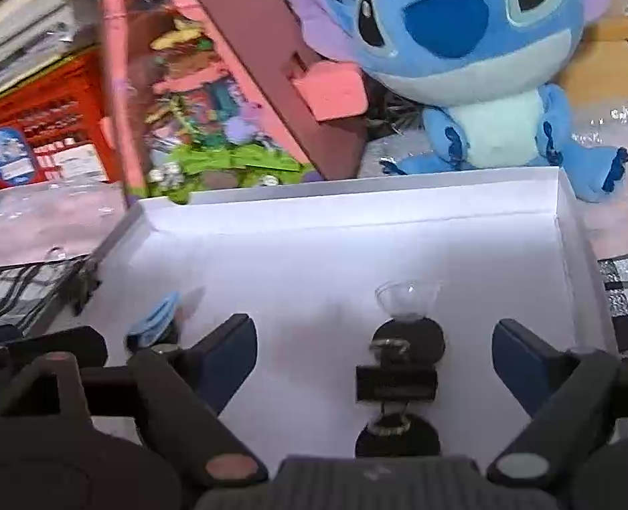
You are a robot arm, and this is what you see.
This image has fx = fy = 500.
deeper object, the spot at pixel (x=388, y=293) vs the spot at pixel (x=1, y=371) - the spot at pixel (x=388, y=293)
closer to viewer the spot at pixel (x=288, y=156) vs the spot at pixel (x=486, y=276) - the spot at pixel (x=486, y=276)
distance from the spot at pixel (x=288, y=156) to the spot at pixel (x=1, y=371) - 23.6 cm
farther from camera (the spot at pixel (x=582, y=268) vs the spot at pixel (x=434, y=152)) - the spot at pixel (x=434, y=152)
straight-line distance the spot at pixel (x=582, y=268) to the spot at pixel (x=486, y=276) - 5.3 cm
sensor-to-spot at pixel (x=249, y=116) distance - 31.0 cm
